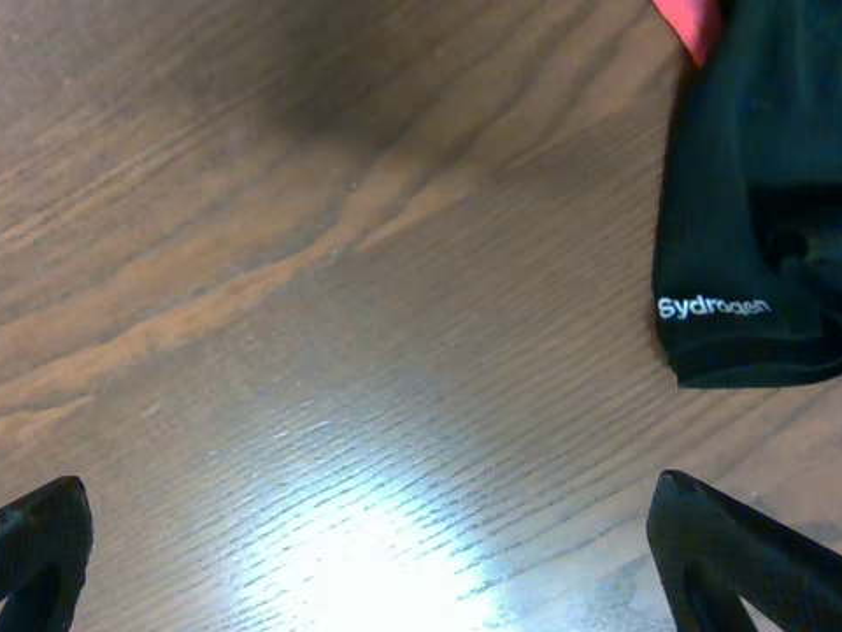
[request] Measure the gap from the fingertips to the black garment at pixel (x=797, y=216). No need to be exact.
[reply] Roughly 0.23 meters.
